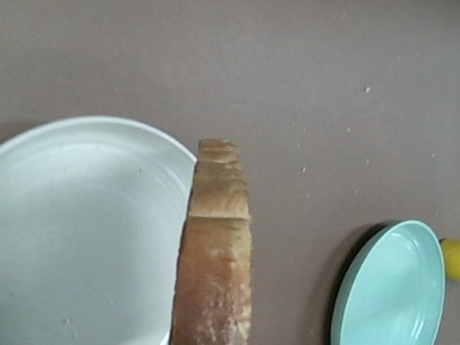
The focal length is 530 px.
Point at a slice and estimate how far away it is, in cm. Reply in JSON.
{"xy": [211, 280], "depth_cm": 11.4}
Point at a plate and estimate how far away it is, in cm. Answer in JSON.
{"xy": [6, 304], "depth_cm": 27.4}
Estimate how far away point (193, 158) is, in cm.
34.8
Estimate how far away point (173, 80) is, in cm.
34.9
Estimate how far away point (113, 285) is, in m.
0.310
